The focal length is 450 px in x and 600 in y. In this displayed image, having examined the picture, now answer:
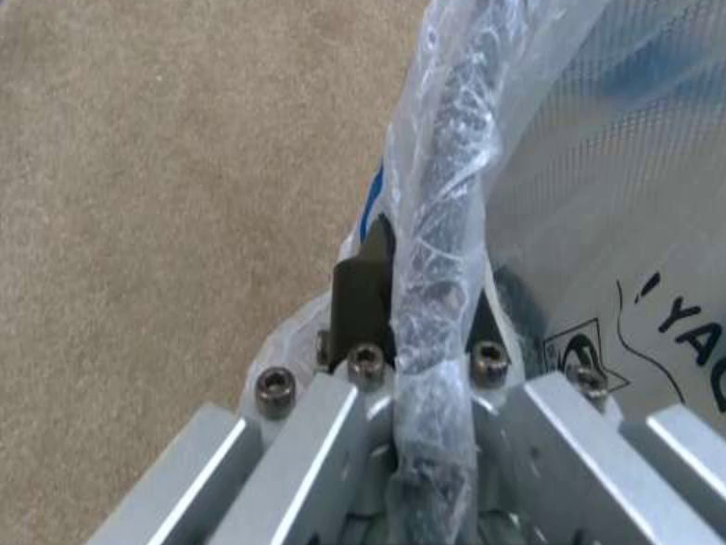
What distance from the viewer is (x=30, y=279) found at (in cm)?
33.4

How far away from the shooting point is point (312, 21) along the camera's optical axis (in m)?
0.477

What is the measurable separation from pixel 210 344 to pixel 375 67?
0.277 m

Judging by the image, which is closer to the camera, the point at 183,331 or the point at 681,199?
the point at 681,199

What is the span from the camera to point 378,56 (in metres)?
0.484

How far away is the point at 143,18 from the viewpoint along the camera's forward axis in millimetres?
427

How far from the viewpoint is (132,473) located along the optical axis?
1.036 ft

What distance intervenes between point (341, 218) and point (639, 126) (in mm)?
271

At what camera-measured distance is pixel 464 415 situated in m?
0.095

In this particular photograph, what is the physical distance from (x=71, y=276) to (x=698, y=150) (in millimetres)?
395

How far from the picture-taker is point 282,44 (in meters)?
0.458

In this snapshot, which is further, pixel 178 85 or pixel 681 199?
pixel 178 85

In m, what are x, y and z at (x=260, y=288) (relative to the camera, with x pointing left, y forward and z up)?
(0.086, 0.376, -0.010)

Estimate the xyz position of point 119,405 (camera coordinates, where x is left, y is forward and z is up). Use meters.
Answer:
(0.178, 0.325, -0.073)

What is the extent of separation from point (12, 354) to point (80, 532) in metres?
0.109

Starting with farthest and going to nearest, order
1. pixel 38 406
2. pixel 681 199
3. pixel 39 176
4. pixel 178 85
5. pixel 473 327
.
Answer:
1. pixel 178 85
2. pixel 39 176
3. pixel 38 406
4. pixel 681 199
5. pixel 473 327

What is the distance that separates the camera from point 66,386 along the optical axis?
1.050ft

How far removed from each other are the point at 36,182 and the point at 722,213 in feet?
1.462

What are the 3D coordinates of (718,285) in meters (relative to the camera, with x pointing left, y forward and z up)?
(-0.141, 0.178, -0.004)

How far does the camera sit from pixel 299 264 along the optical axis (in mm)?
392

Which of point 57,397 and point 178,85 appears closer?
point 57,397

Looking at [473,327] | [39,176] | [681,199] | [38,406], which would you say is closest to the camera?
[473,327]

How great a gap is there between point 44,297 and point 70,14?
213mm
